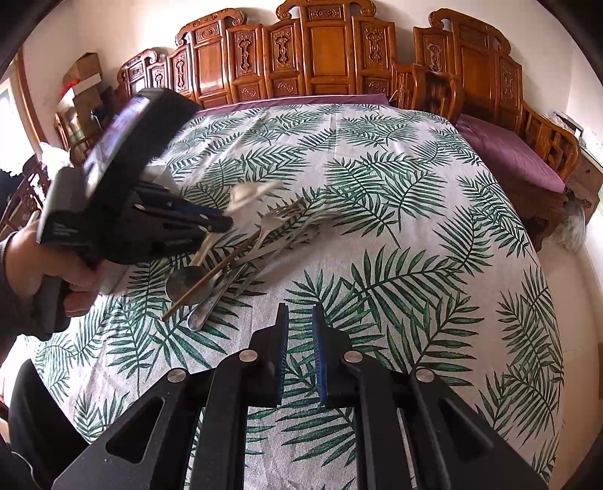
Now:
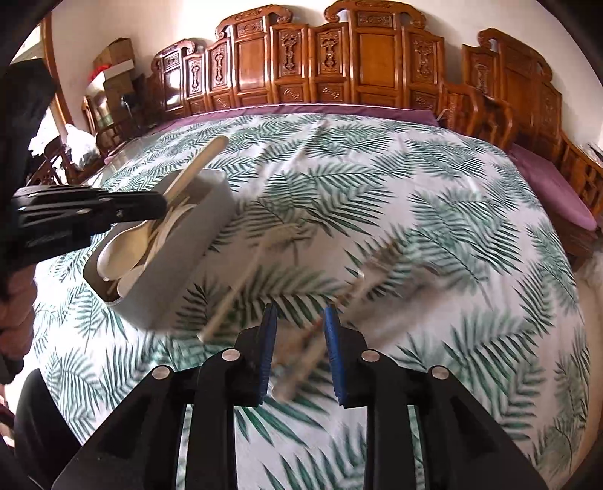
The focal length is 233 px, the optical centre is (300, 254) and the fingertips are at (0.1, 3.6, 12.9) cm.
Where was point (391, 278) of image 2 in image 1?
[292, 228]
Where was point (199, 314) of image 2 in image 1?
[145, 274]
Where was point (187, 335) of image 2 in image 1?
[136, 291]
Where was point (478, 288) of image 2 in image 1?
[385, 230]
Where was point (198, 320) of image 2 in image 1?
[144, 278]
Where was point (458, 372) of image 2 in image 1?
[360, 305]
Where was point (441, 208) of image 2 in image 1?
[356, 169]
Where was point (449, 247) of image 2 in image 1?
[357, 199]
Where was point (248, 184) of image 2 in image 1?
[191, 174]
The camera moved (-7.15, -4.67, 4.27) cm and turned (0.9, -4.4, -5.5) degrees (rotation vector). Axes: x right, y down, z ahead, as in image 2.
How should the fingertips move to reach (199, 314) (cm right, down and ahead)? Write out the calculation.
Same point in image 1: (145, 274)
Lens distortion: too large to triangulate
Depth by eye ≈ 20.3 cm
Right of the camera ≈ -9.6 cm
Down from the camera ≈ 5.7 cm
Offset = (right, down, depth) − fingertips = (-9.6, 5.7, 20.3) − (0.1, 3.6, 12.9) = (-9.7, 2.1, 7.4) cm
Between the fingers? no
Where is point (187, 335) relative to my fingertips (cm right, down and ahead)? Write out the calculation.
Same point in image 1: (136, 291)
Lens distortion: too large to triangulate
Depth by eye ≈ 18.9 cm
Right of the camera ≈ -10.5 cm
Down from the camera ≈ 7.5 cm
Offset = (right, down, depth) − fingertips = (-10.5, 7.5, 18.9) − (0.1, 3.6, 12.9) = (-10.6, 3.9, 6.0) cm
Between the fingers? no
